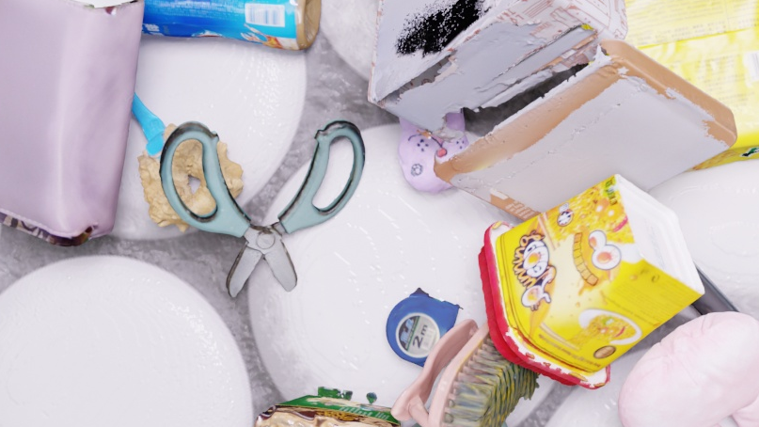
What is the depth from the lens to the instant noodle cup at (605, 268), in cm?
61.1
